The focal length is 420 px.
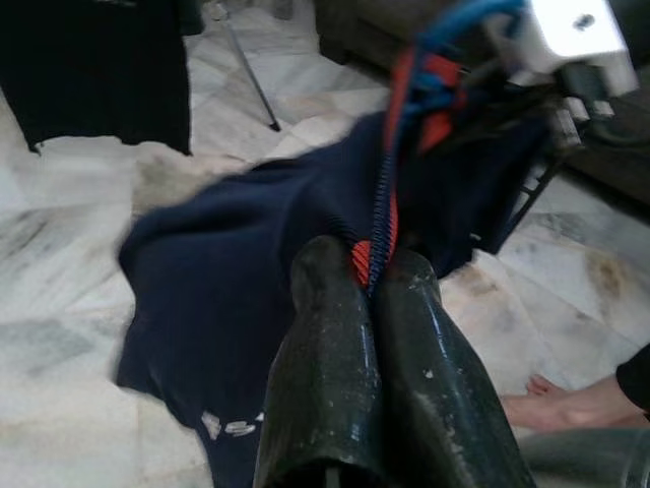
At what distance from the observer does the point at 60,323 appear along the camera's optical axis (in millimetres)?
850

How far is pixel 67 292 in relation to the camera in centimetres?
89.3

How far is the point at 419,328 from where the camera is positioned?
0.206 ft

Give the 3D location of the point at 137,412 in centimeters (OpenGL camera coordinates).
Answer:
(-36.2, -31.8, -77.2)

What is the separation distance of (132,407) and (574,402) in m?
0.821

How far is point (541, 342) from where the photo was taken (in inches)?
39.89

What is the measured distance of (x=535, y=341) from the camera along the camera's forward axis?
1013mm

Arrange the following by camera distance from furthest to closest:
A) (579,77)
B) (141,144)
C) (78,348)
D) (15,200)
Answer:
(141,144) → (15,200) → (78,348) → (579,77)

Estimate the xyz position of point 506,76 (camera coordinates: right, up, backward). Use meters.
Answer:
(0.081, 0.077, -0.186)

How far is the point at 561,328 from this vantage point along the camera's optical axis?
1.050 metres

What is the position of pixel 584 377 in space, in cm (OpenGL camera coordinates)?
(61.3, -31.9, -97.5)

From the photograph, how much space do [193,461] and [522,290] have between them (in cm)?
89.6

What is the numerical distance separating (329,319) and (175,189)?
1.146 m

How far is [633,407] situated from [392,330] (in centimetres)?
81.7

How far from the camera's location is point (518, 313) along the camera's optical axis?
1057 millimetres

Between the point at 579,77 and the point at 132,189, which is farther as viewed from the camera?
the point at 132,189

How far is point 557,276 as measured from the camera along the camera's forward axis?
1.159 m

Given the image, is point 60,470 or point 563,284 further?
point 563,284

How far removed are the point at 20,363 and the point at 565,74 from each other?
984mm

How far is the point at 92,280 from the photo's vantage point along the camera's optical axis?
36.20 inches

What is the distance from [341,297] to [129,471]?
83.0cm

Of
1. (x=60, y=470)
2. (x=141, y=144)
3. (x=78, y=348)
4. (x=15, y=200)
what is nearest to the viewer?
(x=60, y=470)

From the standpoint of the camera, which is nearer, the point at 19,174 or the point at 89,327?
the point at 89,327
